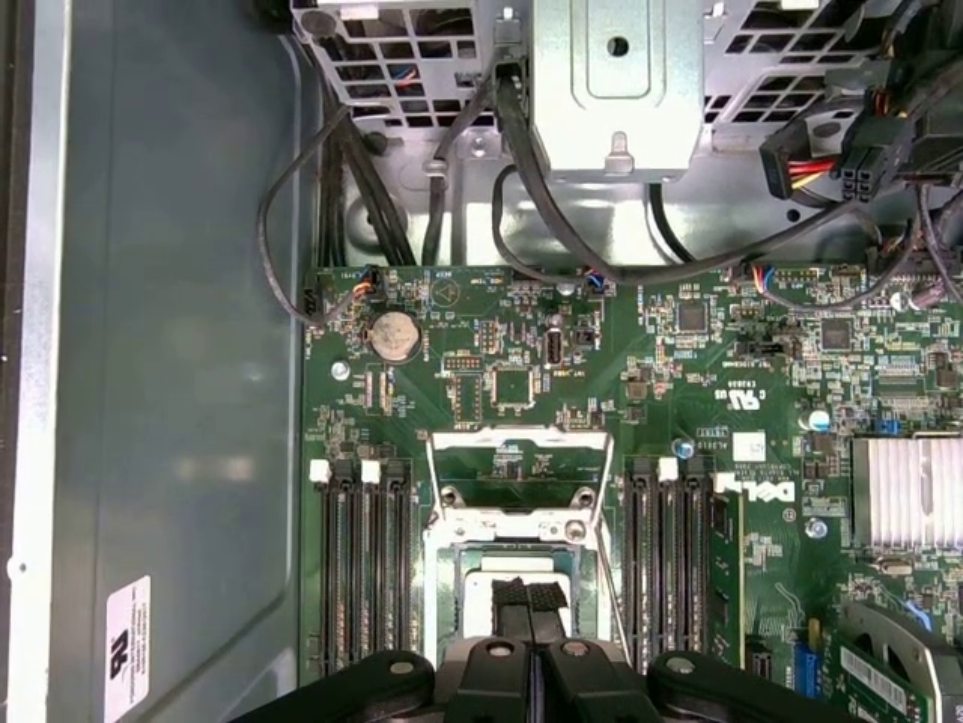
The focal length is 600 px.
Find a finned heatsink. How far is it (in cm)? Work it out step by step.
Position in the image: (906, 488)
Endpoints: (908, 439), (908, 547)
Apparent size = 547 - 439 = 108 px
Actual size: about 4.2 cm
Distance from the camera = focal length * actual size / apparent size = 600 * 4.2 / 108 = 23.3 cm
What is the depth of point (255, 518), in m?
0.213
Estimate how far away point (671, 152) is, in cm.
16.7
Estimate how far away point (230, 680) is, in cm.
19.2
